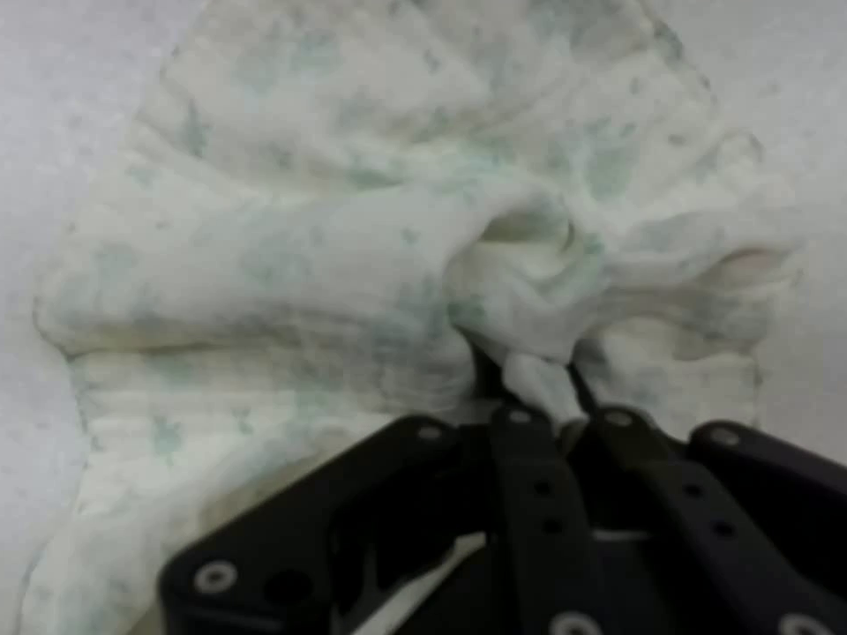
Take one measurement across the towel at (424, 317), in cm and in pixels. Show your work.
Physical span ≈ 18.2 cm
Endpoints: (34, 317), (772, 317)
Span in pixels = 772 − 34 = 738 px
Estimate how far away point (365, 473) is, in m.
0.107
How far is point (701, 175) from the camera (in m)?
0.153
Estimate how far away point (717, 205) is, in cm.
15.1
